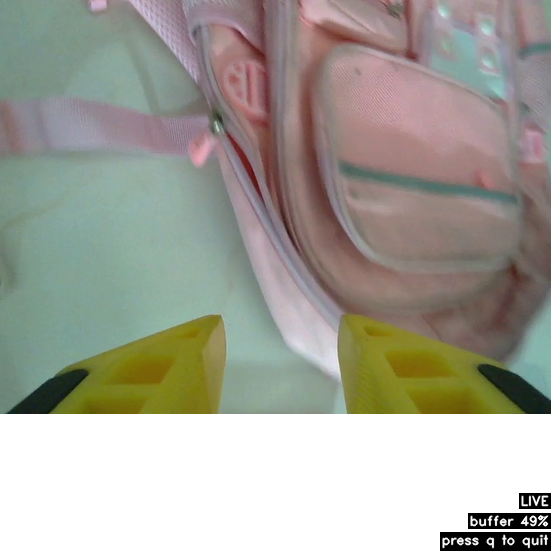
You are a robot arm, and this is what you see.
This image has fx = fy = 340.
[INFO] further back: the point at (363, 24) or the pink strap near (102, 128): The point at (363, 24).
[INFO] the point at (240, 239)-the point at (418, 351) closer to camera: The point at (418, 351).
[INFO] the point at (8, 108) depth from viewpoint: 167 millimeters.
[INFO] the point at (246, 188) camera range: 173 millimeters.
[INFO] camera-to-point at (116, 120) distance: 192 millimeters.
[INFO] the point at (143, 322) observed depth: 190 millimeters.
